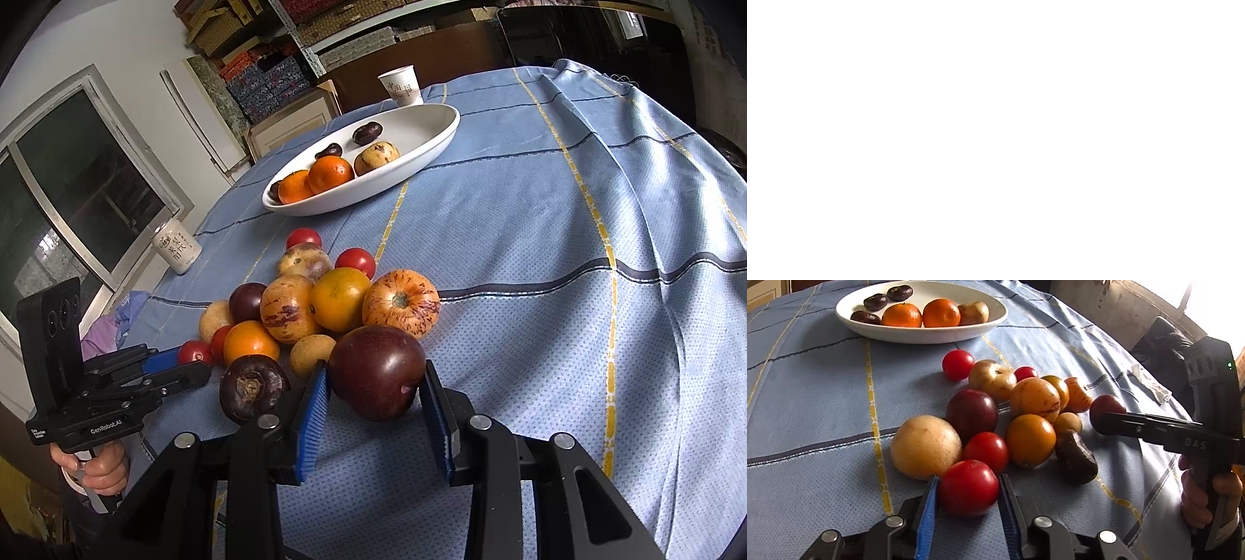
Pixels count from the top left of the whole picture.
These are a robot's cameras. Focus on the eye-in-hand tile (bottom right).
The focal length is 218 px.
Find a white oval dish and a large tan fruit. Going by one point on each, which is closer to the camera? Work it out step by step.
White oval dish: pixel (921, 332), depth ≈ 20.4 cm
Large tan fruit: pixel (925, 451), depth ≈ 12.6 cm
Depths: 12.6 < 20.4
Closer to the camera: large tan fruit
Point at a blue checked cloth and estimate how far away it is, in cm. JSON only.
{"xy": [794, 413], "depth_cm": 15.3}
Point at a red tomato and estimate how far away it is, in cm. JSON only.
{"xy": [967, 487], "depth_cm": 10.6}
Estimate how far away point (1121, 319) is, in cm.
108.5
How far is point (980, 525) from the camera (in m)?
0.12
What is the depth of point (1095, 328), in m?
0.42
